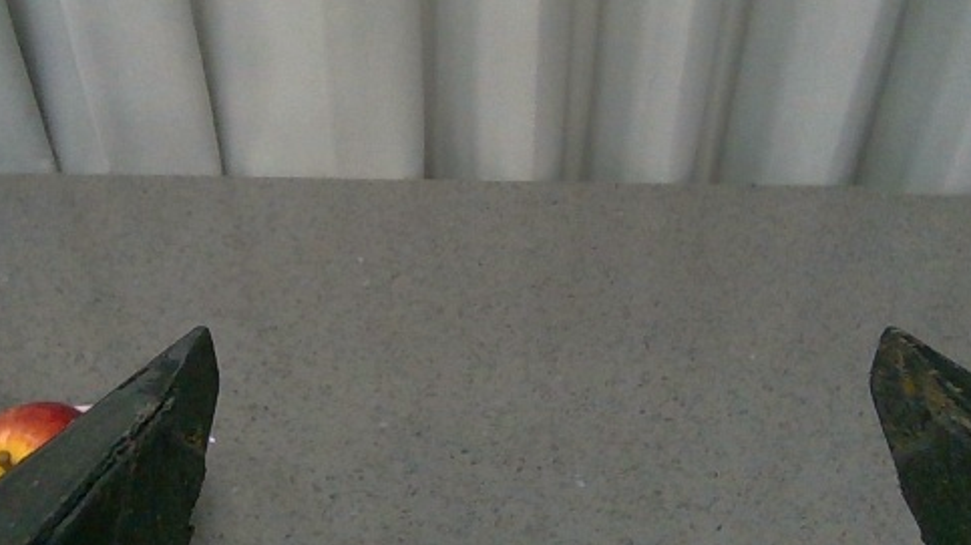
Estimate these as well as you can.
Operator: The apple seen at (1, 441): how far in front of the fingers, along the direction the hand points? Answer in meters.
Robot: 0.142 meters
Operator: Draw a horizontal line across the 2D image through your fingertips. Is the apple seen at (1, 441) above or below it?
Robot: below
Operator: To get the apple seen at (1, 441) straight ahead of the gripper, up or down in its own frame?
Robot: down
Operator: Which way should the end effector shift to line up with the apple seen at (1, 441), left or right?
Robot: left
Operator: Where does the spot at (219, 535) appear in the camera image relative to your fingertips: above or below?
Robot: below
